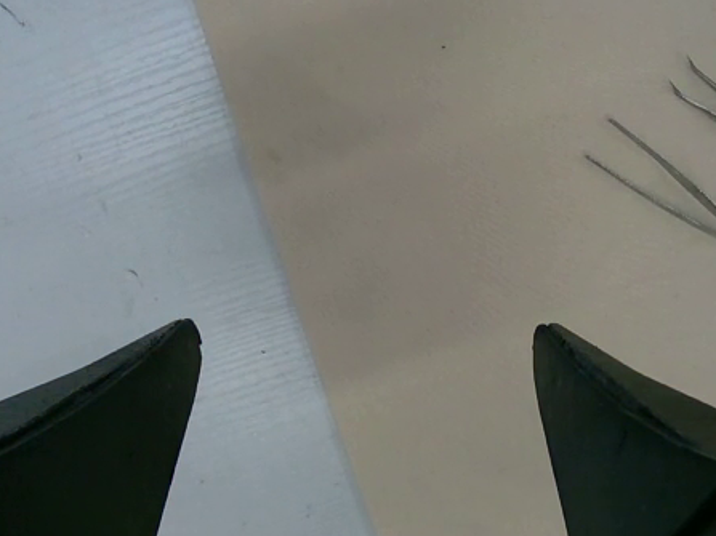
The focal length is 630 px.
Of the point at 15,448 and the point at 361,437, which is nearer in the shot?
the point at 15,448

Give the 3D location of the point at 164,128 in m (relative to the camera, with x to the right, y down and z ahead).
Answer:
(-0.082, -0.059, 0.271)

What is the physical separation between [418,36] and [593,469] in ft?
0.708

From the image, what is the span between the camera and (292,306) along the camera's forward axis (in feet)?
0.976

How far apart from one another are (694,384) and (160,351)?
0.309m

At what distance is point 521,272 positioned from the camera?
12.06 inches

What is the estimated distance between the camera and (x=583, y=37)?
281mm

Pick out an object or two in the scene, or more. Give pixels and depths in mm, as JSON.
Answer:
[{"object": "short dark scratch", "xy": [7, 8], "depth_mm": 252}]

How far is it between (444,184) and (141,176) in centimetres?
13.4

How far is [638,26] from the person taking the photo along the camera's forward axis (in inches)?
11.10

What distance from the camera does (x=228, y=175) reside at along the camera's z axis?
0.914 feet

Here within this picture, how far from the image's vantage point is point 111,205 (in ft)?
0.906

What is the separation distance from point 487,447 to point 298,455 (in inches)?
3.88

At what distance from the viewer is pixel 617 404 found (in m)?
0.093

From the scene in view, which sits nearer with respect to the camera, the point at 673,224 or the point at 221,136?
the point at 221,136

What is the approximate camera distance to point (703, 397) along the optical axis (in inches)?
13.32

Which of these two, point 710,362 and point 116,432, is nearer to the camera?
point 116,432

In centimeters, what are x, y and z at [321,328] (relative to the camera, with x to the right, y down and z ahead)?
(-1.7, 2.9, 30.2)
